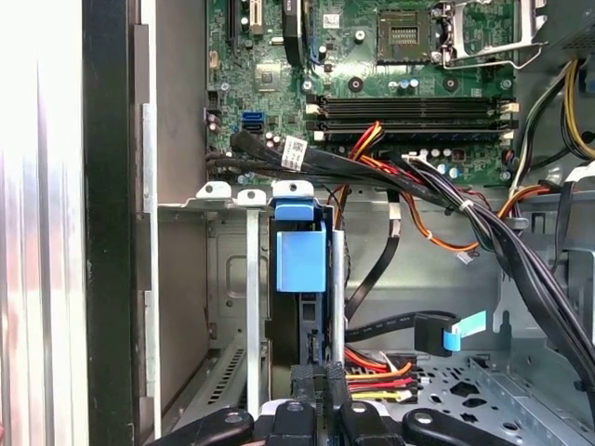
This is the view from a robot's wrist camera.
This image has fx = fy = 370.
closer: the spot at 63,197 or the spot at 92,94: The spot at 92,94.
green board (x, y): 410,94
